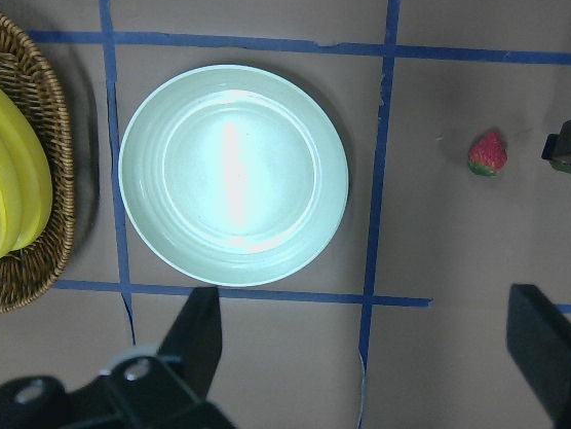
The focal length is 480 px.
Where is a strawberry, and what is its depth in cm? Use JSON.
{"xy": [488, 156], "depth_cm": 40.3}
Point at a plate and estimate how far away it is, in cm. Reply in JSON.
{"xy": [234, 167], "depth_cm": 42.7}
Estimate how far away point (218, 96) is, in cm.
40.5
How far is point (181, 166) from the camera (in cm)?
42.6
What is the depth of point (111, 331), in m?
0.48
